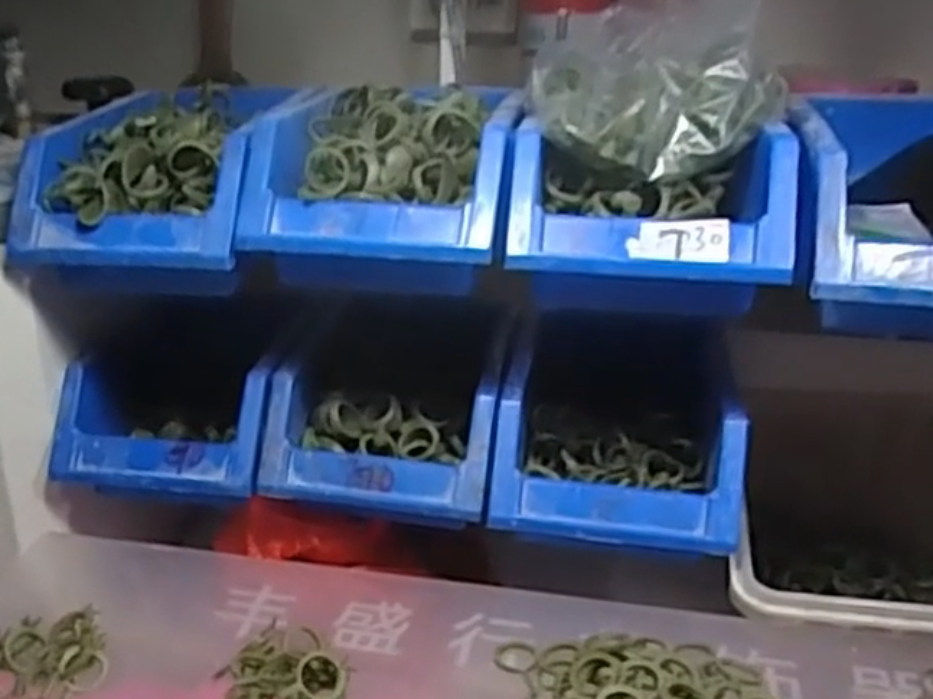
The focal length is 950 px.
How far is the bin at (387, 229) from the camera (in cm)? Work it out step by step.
Endpoints: (240, 192), (501, 190)
Actual size ≈ 13.1 cm
Size in pixels = √((501 - 240)² + (192 - 190)²) = 261 px
Depth = focal length · actual size / size in pixels = 950 · 13.1 / 261 = 47.7 cm
